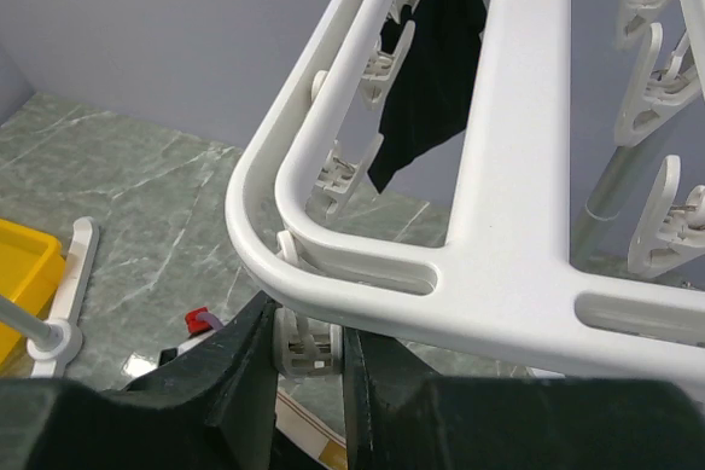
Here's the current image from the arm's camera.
hmm, the small white plastic clip @ (645, 4)... left of my hand or right? Reply in plain English.
Compared with the jaws, the small white plastic clip @ (645, 4) is off to the right.

hmm, the small black garment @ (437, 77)... left of my hand or right? Reply in plain English.
Compared with the jaws, the small black garment is off to the right.

Compute the distance along the gripper's forward axis from the finger tips to the small black garment. Roughly is fine. Reply in plain English.
The gripper's remaining advance to be level with the small black garment is 16 cm.

Tell me whether the jaws would still fall short of the small white plastic clip @ (645, 4) once pushed 30 cm along their axis.
no

